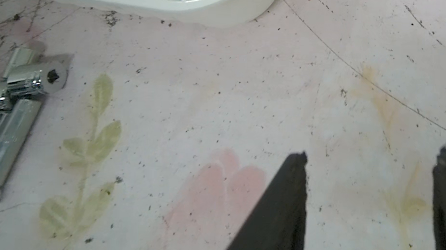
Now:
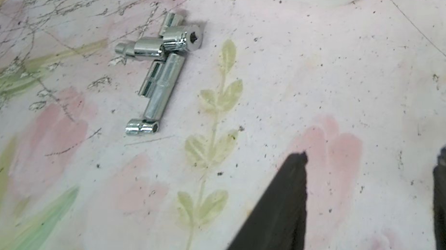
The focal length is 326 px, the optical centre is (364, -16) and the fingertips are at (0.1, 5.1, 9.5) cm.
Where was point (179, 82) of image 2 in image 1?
[33, 133]
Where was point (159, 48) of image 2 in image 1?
[1, 95]
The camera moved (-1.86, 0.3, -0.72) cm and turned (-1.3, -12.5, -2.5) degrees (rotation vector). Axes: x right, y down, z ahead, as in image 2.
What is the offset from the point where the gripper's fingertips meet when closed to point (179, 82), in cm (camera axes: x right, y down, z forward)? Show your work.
Same point in image 1: (33, 133)
Lens distortion: small
Without the rotation = (33, 133) rotated by (1.3, 12.5, 2.5) degrees = (150, 90)
Shift in x = 150 − 179 = -29 px
Pixels from centre = 150 − 364 = -214 px
Depth = (focal length × move right − pixels from centre × move ahead) / shift = (326 × (-1.86) − (-214) × (-0.72)) / (-29) = (-606.36 − 154.08) / (-29) = -760.44 / (-29) = 26.2 cm
Right of the camera ≈ -14.9 cm
Down from the camera ≈ 7.4 cm
Offset = (right, down, depth) − fingertips = (-14.9, 7.4, 26.2) − (0.1, 5.1, 9.5) = (-15.0, 2.3, 16.7) cm
If I closed now, would that point be between the fingertips? no
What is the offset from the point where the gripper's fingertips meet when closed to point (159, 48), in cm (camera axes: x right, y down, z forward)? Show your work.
Same point in image 1: (1, 95)
Lens distortion: small
Without the rotation = (1, 95) rotated by (1.3, 12.5, 2.5) degrees = (129, 56)
Shift in x = 129 − 159 = -30 px
Pixels from centre = 129 − 364 = -235 px
Depth = (focal length × move right − pixels from centre × move ahead) / shift = (326 × (-1.86) − (-235) × (-0.72)) / (-30) = (-606.36 − 169.2) / (-30) = -775.56 / (-30) = 25.9 cm
Right of the camera ≈ -16.4 cm
Down from the camera ≈ 4.8 cm
Offset = (right, down, depth) − fingertips = (-16.4, 4.8, 25.9) − (0.1, 5.1, 9.5) = (-16.5, -0.3, 16.4) cm
If I closed now, would that point be between the fingertips? no
